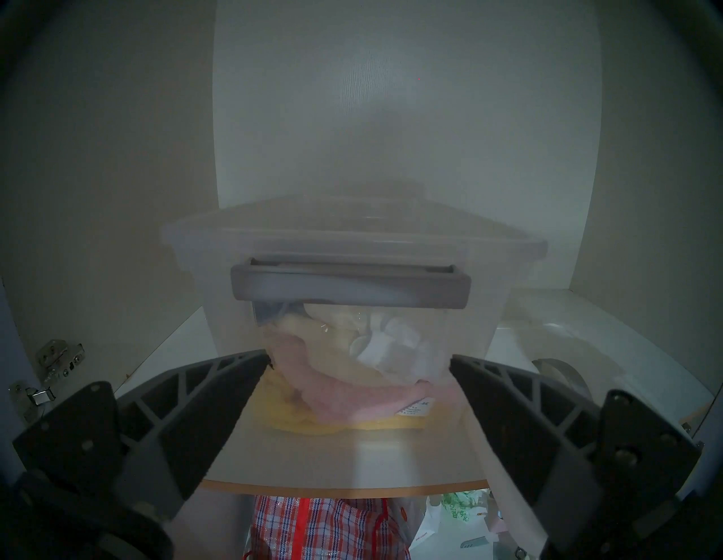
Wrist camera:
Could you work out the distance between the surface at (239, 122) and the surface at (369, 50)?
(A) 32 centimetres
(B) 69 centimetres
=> A
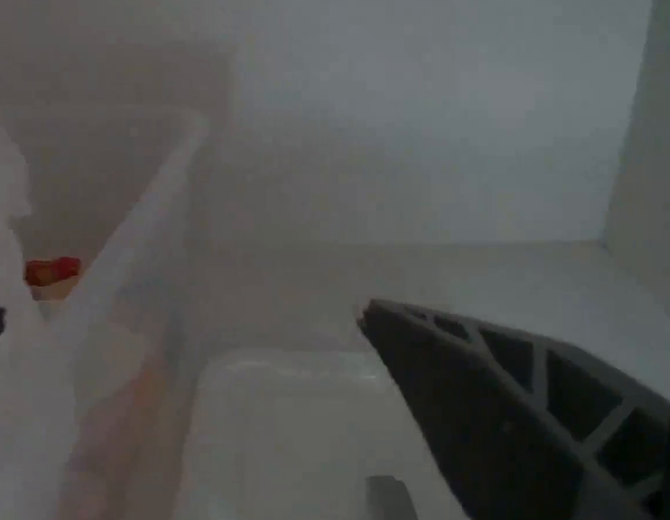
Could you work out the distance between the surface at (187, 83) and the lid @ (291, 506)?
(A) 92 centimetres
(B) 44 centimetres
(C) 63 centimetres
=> B
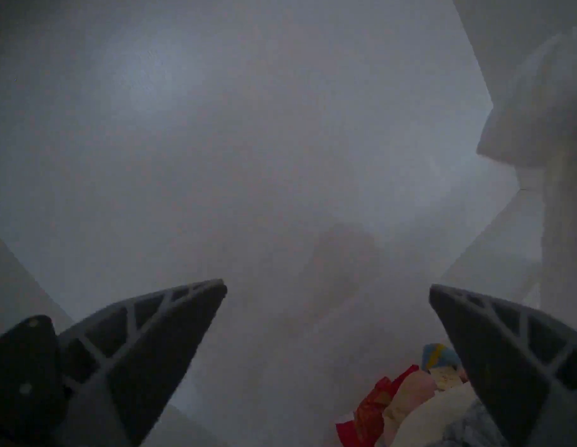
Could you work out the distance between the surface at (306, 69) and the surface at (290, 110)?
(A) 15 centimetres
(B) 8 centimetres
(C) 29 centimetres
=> B
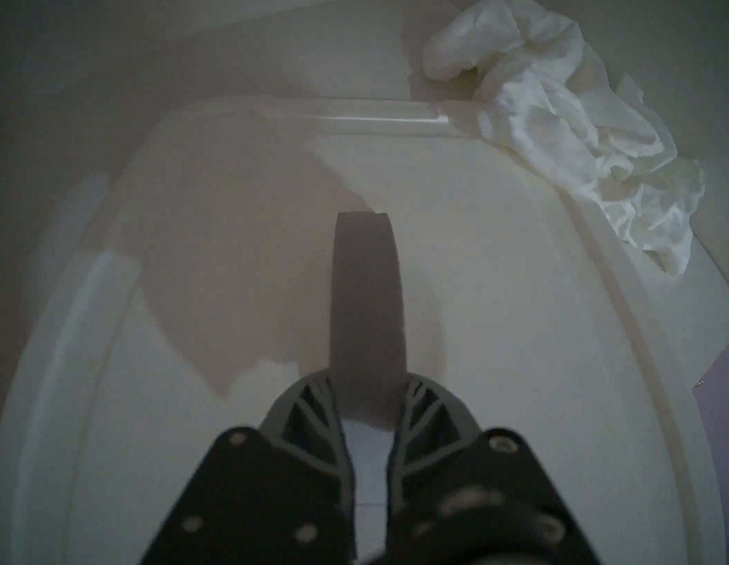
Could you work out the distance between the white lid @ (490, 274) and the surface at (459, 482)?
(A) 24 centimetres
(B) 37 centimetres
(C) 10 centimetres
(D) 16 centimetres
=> D
